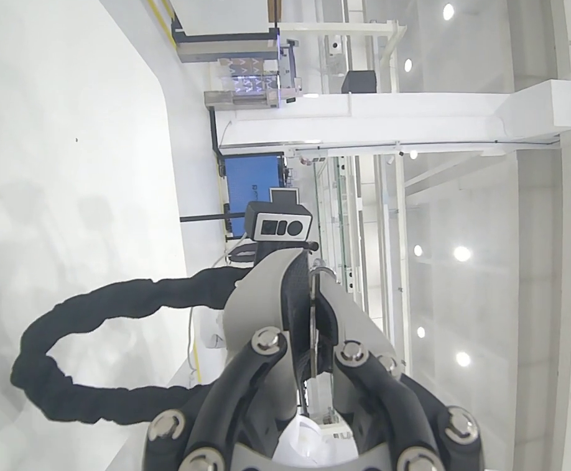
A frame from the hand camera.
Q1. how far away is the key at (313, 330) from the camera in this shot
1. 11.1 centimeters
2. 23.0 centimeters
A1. 1

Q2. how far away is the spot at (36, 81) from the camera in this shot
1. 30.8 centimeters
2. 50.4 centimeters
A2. 1

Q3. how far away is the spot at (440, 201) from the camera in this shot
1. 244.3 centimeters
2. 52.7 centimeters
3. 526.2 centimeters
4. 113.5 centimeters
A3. 3

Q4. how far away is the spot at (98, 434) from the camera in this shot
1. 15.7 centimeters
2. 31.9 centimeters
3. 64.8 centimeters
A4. 2

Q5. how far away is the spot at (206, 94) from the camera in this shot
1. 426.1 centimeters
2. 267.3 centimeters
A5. 1

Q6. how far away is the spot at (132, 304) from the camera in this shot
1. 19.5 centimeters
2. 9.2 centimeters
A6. 1

